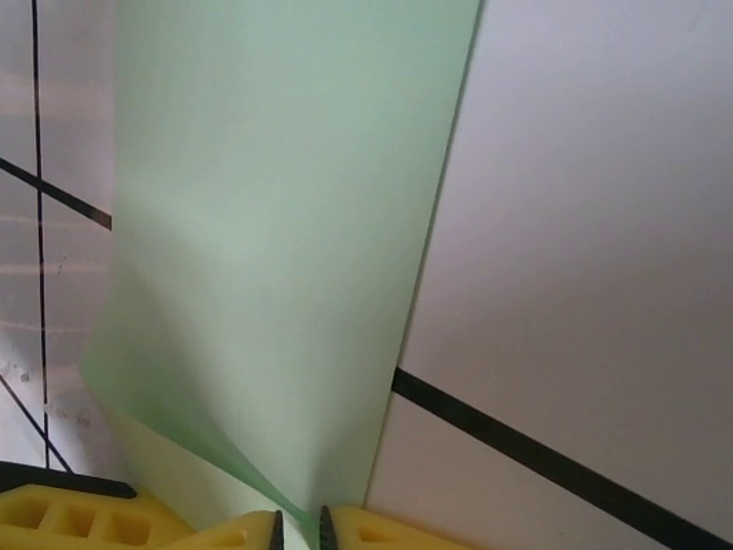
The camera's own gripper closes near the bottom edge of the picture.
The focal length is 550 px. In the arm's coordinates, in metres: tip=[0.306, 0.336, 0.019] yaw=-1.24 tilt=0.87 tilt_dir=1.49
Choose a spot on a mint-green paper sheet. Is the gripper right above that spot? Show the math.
Mint-green paper sheet: at (284, 127)
Where the gripper would land: (336, 521)
Gap right in the image: about -0.008 m
Gap up in the image: about 0.069 m
Image right, in the arm's axes = (cos(yaw), sin(yaw)) = (cos(-1.24), sin(-1.24)) = (0.325, -0.946)
Image up, in the arm's axes = (-sin(yaw), cos(yaw)) = (0.946, 0.325)
Move = gap right * image right + gap up * image up = -0.008 * (0.325, -0.946) + 0.069 * (0.946, 0.325) = (0.063, 0.030) m
Goal = tip + move = (0.306, 0.336) + (0.063, 0.030) = (0.369, 0.366) m
Length of the move = sqrt(0.063^2 + 0.030^2) = 0.070 m
Lined up (within 0.02 m)? 0.070 >= 0.02, so no
